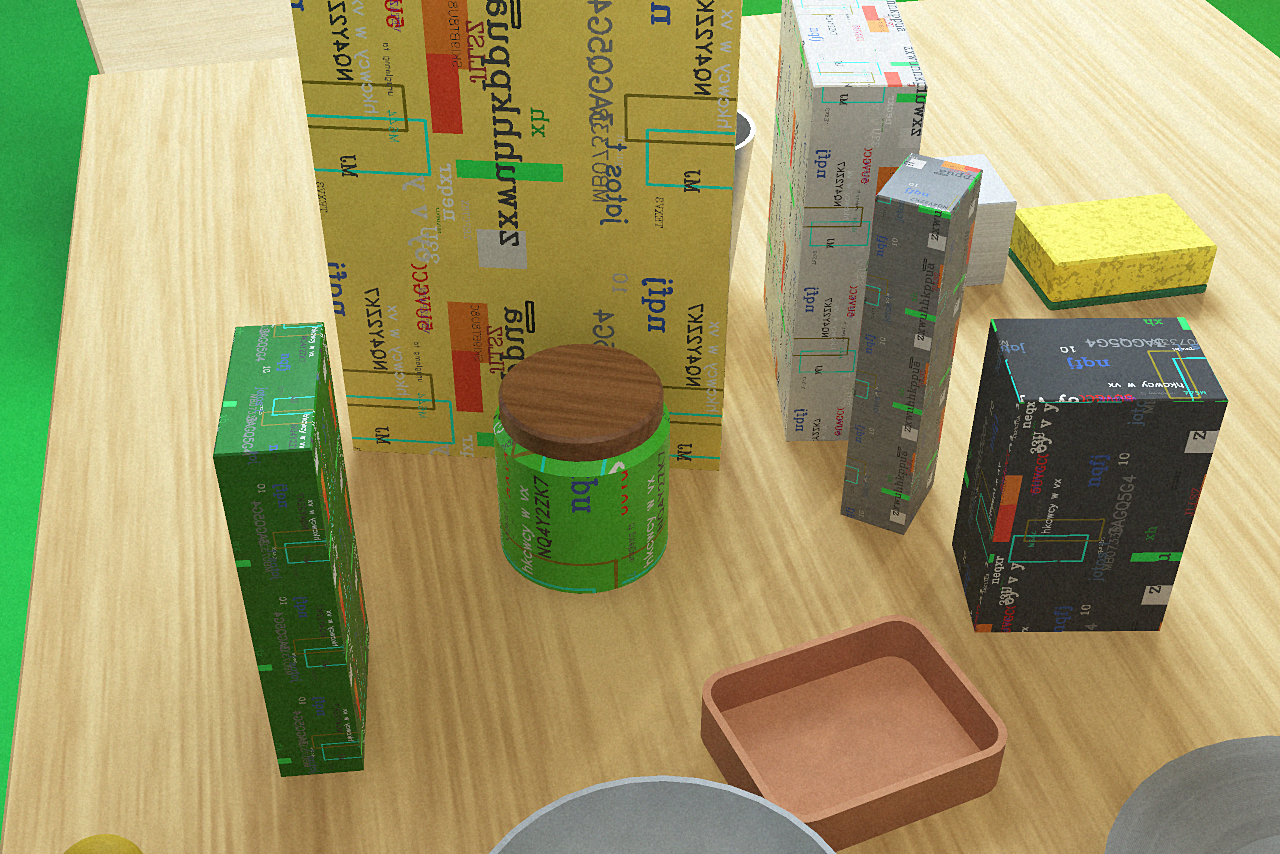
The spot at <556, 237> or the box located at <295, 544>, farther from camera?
The spot at <556, 237>.
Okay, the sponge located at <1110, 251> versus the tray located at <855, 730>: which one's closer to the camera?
The tray.
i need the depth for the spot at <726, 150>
Approximately 76.1 cm.
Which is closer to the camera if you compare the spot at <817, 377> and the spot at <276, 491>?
The spot at <276, 491>.
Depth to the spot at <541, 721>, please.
Approximately 74.0 cm.
